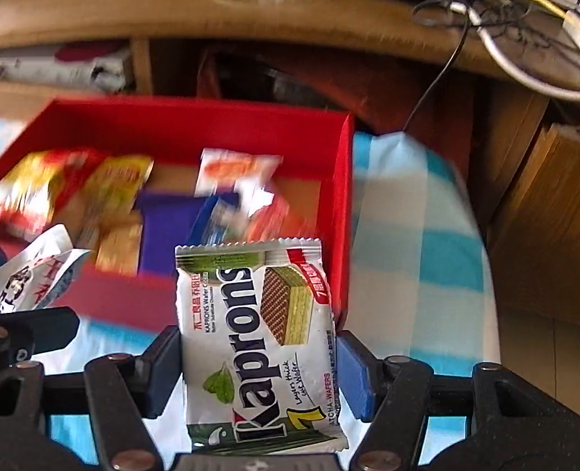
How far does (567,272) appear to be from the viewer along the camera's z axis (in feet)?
1.269

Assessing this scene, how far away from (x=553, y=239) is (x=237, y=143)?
12.85 inches

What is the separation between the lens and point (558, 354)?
550 mm

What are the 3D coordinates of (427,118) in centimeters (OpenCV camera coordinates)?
(17.1, -14.3, 48.0)

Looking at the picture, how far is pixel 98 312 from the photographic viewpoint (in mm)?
254

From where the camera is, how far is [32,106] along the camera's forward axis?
397 millimetres

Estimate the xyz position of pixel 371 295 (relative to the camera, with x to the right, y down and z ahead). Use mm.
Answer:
(59, 43, 294)

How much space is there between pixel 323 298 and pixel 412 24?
0.989ft

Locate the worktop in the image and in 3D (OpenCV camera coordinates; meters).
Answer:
[420, 210], at (0.112, -0.021, 0.345)

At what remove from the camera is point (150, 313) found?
0.787 feet

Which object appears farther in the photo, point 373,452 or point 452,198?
point 452,198

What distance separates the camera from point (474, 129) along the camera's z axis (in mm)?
521

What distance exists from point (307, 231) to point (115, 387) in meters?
0.217

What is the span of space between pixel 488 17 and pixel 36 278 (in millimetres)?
414

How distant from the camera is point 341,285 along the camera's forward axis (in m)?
0.217

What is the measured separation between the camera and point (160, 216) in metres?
0.292

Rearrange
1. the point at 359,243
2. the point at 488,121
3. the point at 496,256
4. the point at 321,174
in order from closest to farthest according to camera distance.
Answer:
the point at 359,243, the point at 321,174, the point at 496,256, the point at 488,121

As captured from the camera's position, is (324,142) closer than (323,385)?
No
